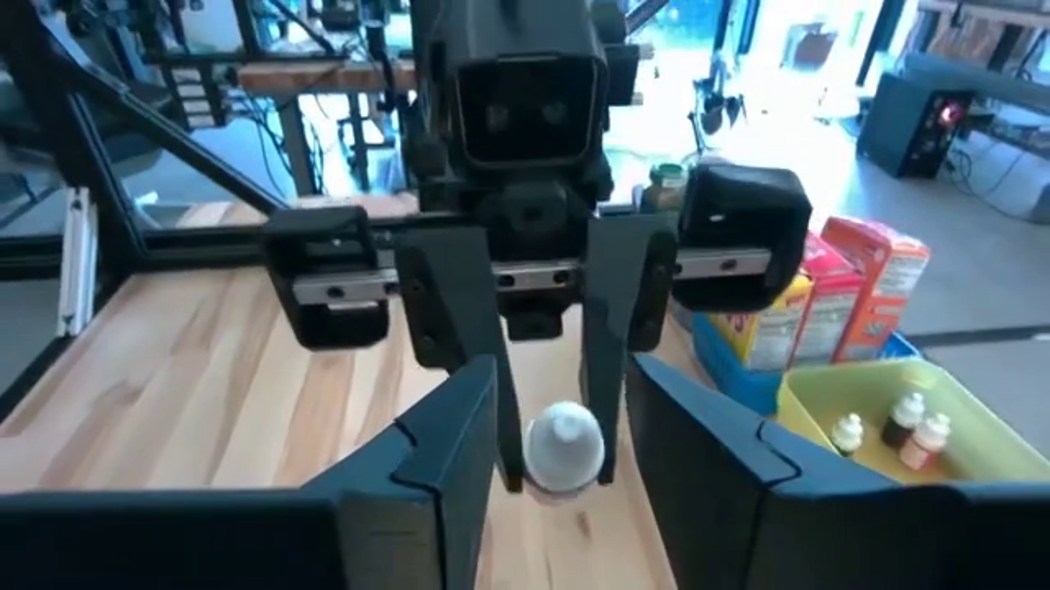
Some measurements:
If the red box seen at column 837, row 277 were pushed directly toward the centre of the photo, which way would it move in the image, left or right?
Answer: left
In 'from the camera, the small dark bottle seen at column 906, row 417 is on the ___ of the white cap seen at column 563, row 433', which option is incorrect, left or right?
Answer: left
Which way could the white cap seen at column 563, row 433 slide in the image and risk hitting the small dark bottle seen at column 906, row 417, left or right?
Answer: right
